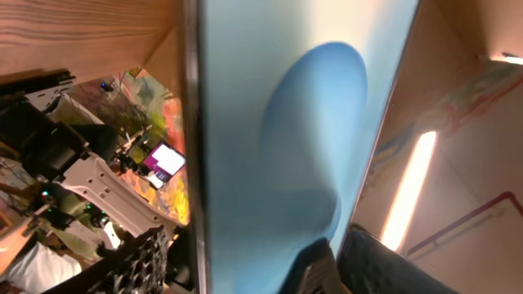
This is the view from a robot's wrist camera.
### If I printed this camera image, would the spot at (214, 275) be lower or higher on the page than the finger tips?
lower

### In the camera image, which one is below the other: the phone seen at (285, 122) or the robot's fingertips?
the robot's fingertips

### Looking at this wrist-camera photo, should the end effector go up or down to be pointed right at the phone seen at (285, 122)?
up

